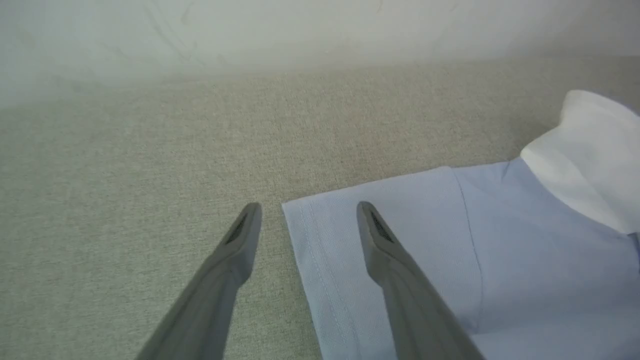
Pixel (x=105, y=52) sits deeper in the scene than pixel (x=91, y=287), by 14.4 centimeters.
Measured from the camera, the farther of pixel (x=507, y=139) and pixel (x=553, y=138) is pixel (x=507, y=139).
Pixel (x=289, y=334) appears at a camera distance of 14.7 centimeters.
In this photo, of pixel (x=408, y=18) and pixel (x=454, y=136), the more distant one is pixel (x=408, y=18).
